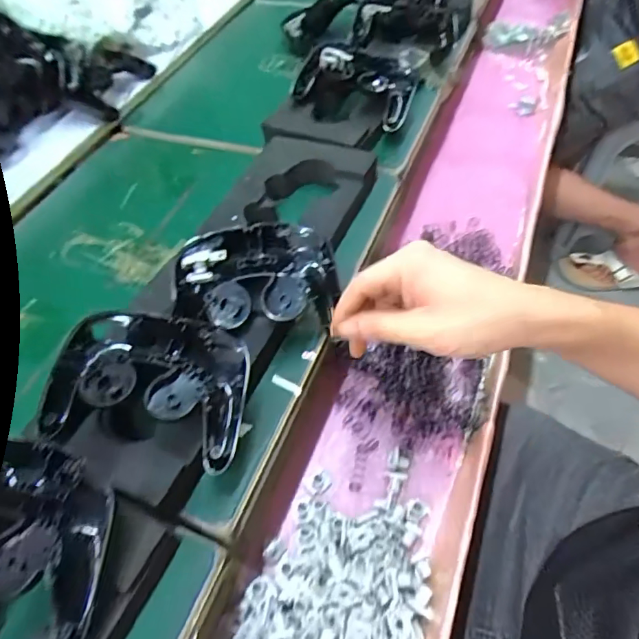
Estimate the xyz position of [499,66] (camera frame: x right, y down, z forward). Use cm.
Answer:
(31.7, -44.6, 84.2)

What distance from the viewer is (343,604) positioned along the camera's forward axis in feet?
1.118

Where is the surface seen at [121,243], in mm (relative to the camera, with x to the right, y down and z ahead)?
(-212, -82, 514)

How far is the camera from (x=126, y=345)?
368 millimetres

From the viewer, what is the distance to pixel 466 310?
30.8cm

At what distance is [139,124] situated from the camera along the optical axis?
2.162 feet

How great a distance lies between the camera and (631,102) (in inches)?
39.79

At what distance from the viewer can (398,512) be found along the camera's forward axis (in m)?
0.403

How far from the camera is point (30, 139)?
0.639 m

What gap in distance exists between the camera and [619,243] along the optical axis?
123.2 centimetres

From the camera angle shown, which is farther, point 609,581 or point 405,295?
point 609,581

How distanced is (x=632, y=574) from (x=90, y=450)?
0.400 m

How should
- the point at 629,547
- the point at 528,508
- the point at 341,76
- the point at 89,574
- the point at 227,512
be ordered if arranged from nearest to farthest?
1. the point at 89,574
2. the point at 227,512
3. the point at 629,547
4. the point at 528,508
5. the point at 341,76

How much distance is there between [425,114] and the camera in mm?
616

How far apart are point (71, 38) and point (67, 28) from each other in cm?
2.0

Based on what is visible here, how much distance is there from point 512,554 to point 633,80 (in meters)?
0.996

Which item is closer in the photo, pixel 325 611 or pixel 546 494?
pixel 325 611

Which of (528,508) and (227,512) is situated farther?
(528,508)

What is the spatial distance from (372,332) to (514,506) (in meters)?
0.265

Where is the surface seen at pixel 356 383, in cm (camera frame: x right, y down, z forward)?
(3.7, 6.5, 48.5)

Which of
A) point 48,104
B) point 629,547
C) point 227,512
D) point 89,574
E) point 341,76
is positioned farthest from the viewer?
point 48,104

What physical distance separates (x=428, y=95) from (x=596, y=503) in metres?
0.520

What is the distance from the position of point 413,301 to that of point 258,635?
0.264 m
